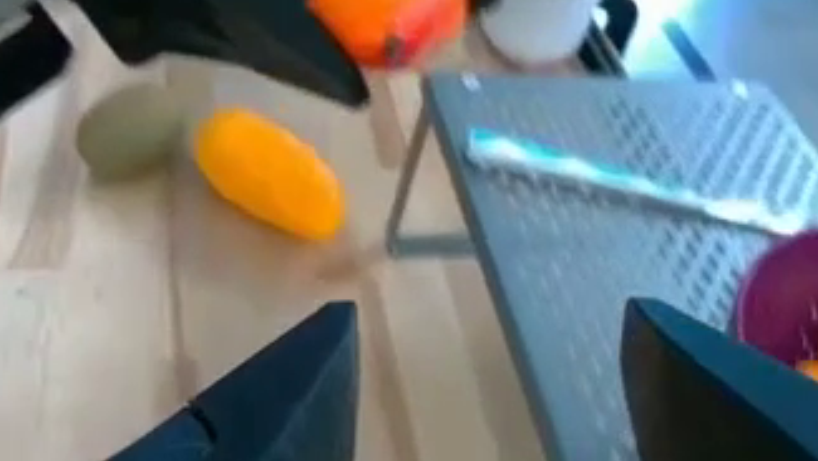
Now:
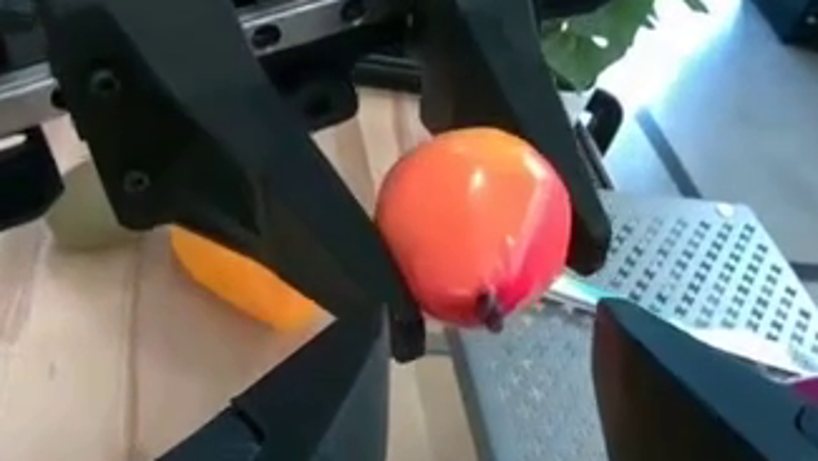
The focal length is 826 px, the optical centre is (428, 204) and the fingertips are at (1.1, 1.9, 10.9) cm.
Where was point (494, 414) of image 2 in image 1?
[527, 316]
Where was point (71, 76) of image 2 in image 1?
out of view
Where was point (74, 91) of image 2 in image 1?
out of view
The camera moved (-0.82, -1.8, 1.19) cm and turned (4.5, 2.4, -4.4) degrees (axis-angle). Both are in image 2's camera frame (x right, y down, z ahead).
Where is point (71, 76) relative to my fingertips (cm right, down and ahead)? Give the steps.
Same point in image 1: out of view, so can't triangulate
Depth by eye ≈ 13.9 cm
Right of the camera = (x - centre x) · depth / focal length = (71 - 428) · 13.9 / 826 = -6.0 cm
Down from the camera = (y - centre y) · depth / focal length = (76 - 204) · 13.9 / 826 = -2.2 cm
Offset = (right, down, depth) - fingertips = (-6.0, -2.2, 13.9) - (1.1, 1.9, 10.9) = (-7.1, -4.1, 3.0) cm
Is that point where the fingertips would close? no
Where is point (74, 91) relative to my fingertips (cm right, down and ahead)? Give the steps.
Same point in image 1: out of view, so can't triangulate
Depth by eye ≈ 14.1 cm
Right of the camera = (x - centre x) · depth / focal length = (74 - 428) · 14.1 / 826 = -6.0 cm
Down from the camera = (y - centre y) · depth / focal length = (91 - 204) · 14.1 / 826 = -1.9 cm
Offset = (right, down, depth) - fingertips = (-6.0, -1.9, 14.1) - (1.1, 1.9, 10.9) = (-7.1, -3.8, 3.2) cm
Is that point where the fingertips would close? no
